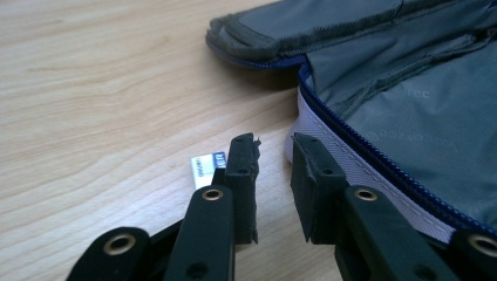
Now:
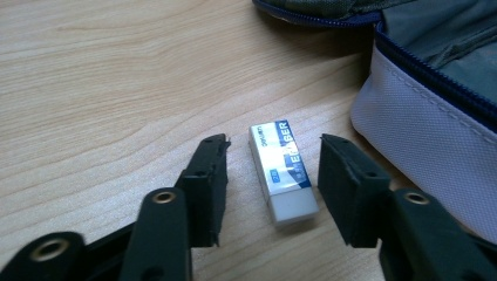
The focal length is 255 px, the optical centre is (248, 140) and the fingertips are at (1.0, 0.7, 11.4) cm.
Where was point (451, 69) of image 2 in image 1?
[377, 100]
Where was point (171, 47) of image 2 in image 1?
[132, 85]
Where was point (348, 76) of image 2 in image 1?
[288, 108]
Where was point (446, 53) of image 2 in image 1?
[370, 87]
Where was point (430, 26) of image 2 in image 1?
[354, 64]
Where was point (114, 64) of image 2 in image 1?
[77, 102]
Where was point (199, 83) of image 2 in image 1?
[154, 118]
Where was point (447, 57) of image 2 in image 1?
[374, 90]
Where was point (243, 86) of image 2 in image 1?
[193, 119]
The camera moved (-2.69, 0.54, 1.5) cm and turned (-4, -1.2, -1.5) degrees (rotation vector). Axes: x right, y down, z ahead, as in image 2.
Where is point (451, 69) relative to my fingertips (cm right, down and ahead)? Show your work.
Same point in image 1: (377, 100)
Lens distortion: small
Corrected for the turn = (377, 100) rotated by (4, 1.2, 1.5) degrees = (387, 85)
Shift in x = 387 - 451 = -64 px
Pixels from centre = 387 - 248 = 139 px
Depth = (focal length * move right - pixels from centre * move ahead) / shift = (255 * (-2.69) - 139 * 1.5) / (-64) = (-685.95 - 208.5) / (-64) = -894.45 / (-64) = 14.0 cm
Right of the camera ~ 11.3 cm
Down from the camera ~ -4.0 cm
Offset = (right, down, depth) - fingertips = (11.3, -4.0, 14.0) - (1.0, 0.7, 11.4) = (10.3, -4.7, 2.6) cm
Between the fingers? no
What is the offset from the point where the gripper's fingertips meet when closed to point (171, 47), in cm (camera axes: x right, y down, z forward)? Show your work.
Same point in image 1: (132, 85)
Lens distortion: small
Corrected for the turn = (132, 85) rotated by (4, 1.2, 1.5) degrees = (138, 64)
Shift in x = 138 - 171 = -33 px
Pixels from centre = 138 - 248 = -110 px
Depth = (focal length * move right - pixels from centre * move ahead) / shift = (255 * (-2.69) - (-110) * 1.5) / (-33) = (-685.95 - (-165)) / (-33) = -520.95 / (-33) = 15.8 cm
Right of the camera = (x - centre x) * depth / focal length = (171 - 248) * 15.8 / 255 = -4.8 cm
Down from the camera = (y - centre y) * depth / focal length = (47 - 140) * 15.8 / 255 = -5.8 cm
Offset = (right, down, depth) - fingertips = (-4.8, -5.8, 15.8) - (1.0, 0.7, 11.4) = (-5.8, -6.5, 4.4) cm
Between the fingers? no
